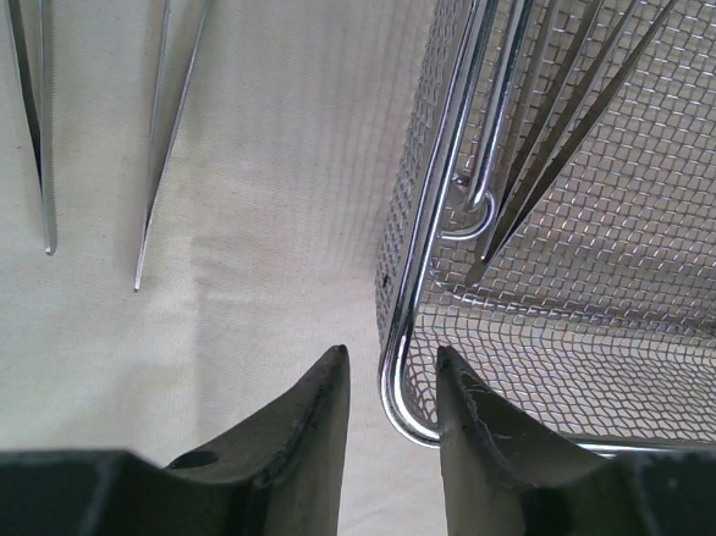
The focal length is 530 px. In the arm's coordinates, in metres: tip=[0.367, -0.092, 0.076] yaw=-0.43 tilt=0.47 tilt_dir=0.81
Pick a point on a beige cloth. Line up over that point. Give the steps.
Beige cloth: pixel (37, 359)
Going straight down, the gripper lands at: (391, 357)
Offset right in the image ~ -0.128 m
Offset up in the image ~ -0.026 m
Image right, in the arm's axes = (cos(yaw), sin(yaw)) = (cos(-0.43), sin(-0.43)) = (0.909, -0.417)
Image up, in the arm's axes = (-sin(yaw), cos(yaw)) = (0.417, 0.909)
Move = offset right * image right + offset up * image up = -0.128 * (0.909, -0.417) + (-0.026) * (0.417, 0.909) = (-0.127, 0.030) m
New position = tip + move = (0.367, -0.092) + (-0.127, 0.030) = (0.240, -0.062) m
Distance to move = sqrt((-0.127)**2 + 0.030**2) = 0.130 m
Lined up before moving (within 0.02 m)? 0.130 >= 0.02, so no
